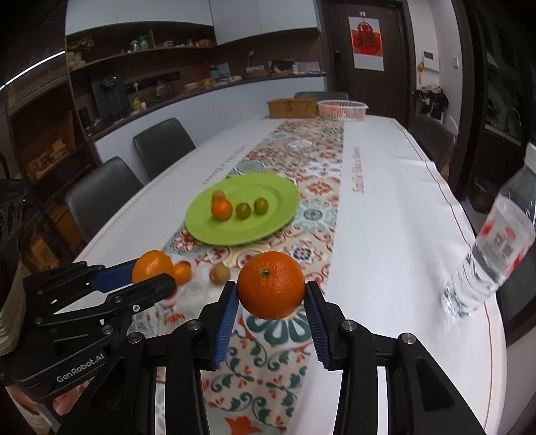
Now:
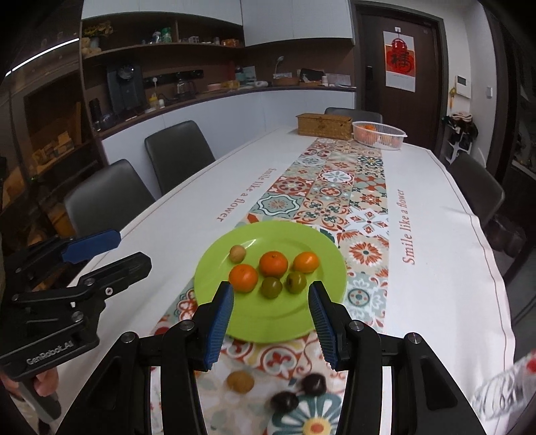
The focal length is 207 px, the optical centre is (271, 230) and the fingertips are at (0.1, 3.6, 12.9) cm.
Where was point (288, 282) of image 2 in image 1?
[254, 206]
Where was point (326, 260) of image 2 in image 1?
[286, 194]
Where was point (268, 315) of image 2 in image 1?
[241, 230]
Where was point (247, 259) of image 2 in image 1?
[225, 197]
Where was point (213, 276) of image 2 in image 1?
[201, 216]
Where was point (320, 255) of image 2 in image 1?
[281, 191]
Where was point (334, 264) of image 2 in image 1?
[291, 196]
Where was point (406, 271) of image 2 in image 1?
[355, 196]
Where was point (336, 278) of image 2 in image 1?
[292, 203]
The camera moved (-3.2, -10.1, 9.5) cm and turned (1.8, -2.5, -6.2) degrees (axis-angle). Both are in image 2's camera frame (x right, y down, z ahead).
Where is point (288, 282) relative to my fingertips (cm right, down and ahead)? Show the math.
Match in image 1: (254, 206)
Lens distortion: small
Corrected for the turn = (254, 206) rotated by (-1.8, 2.5, 6.2) degrees = (265, 211)
Shift in y = 211 − 282 = -71 px
Pixels from centre = 211 − 230 = -19 px
Depth = (focal length × move down − pixels from centre × move ahead) ÷ shift = (207 × (-10.1) − (-19) × 9.5) ÷ (-71) = (-2090.7 − (-180.5)) ÷ (-71) = -1910.2 ÷ (-71) = 26.9 cm
Right of the camera ≈ 2.4 cm
Down from the camera ≈ 7.0 cm
From the fingertips = (right, down, depth) − fingertips = (2.4, 7.0, 26.9) − (0.1, 3.6, 12.9) = (2.3, 3.4, 14.0) cm
Between the fingers? no
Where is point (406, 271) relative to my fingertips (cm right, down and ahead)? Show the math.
Match in image 1: (355, 196)
Lens distortion: too large to triangulate
Estimated depth ≈ 28.1 cm
Right of the camera ≈ 22.0 cm
Down from the camera ≈ 6.7 cm
From the fingertips = (right, down, depth) − fingertips = (22.0, 6.7, 28.1) − (0.1, 3.6, 12.9) = (21.9, 3.1, 15.2) cm
Between the fingers? no
